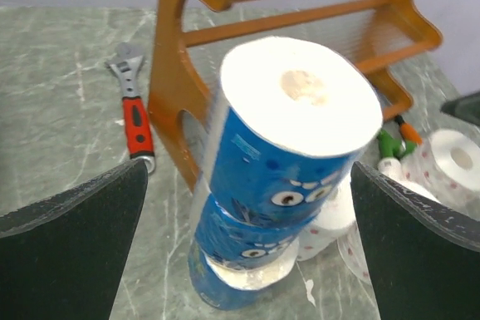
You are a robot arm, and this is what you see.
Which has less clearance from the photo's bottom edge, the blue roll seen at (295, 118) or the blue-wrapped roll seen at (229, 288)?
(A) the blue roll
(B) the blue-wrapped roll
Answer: (B) the blue-wrapped roll
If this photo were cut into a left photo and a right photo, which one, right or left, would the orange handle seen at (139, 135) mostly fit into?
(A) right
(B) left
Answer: (B) left
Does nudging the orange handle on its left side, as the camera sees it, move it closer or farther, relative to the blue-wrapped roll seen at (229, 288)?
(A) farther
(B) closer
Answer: (B) closer
